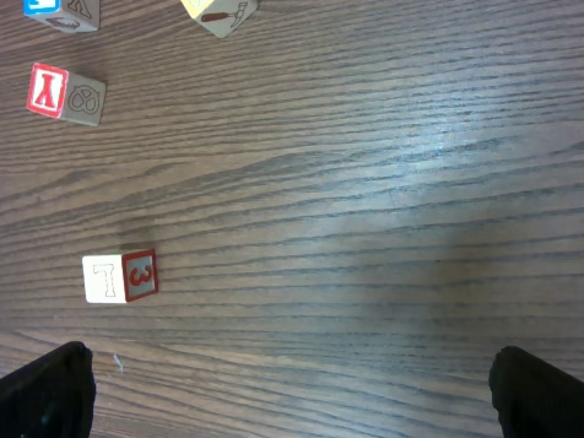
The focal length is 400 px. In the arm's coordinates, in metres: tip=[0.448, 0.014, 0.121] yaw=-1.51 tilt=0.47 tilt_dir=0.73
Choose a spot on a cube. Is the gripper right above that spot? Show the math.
Cube: at (122, 275)
Going straight down, the gripper lands at: (373, 269)
Error right in the picture ≈ -0.144 m
Error up in the picture ≈ -0.008 m
Picture right, in the arm's axes = (cos(yaw), sin(yaw)) = (cos(-1.51), sin(-1.51)) = (0.061, -0.998)
Picture up, in the arm's axes = (-sin(yaw), cos(yaw)) = (0.998, 0.061)
Move = error right · picture right + error up · picture up = -0.144 · (0.061, -0.998) + (-0.008) · (0.998, 0.061) = (-0.017, 0.143) m
Target = tip + move = (0.448, 0.014) + (-0.017, 0.143) = (0.431, 0.157) m
Distance to move = √((-0.017)² + 0.143²) = 0.144 m
Lined up (within 0.02 m)? 0.144 ≥ 0.02, so no
